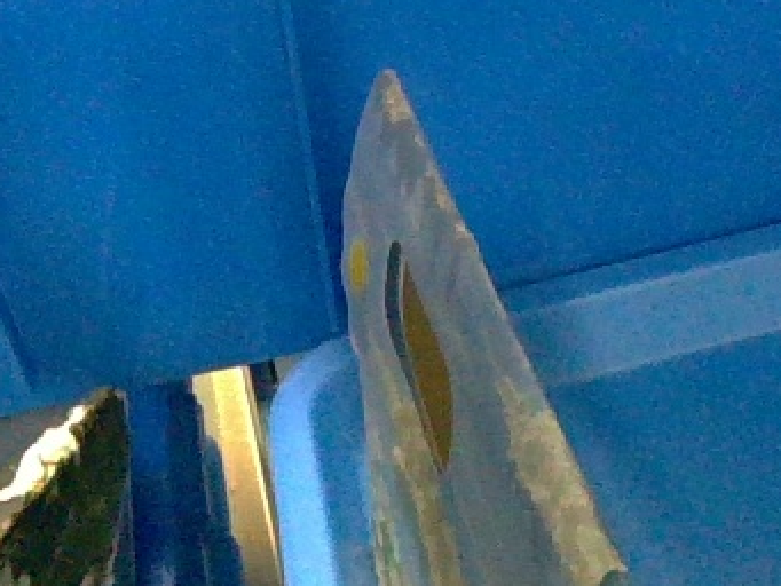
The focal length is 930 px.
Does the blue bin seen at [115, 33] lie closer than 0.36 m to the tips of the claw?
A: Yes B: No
A: Yes
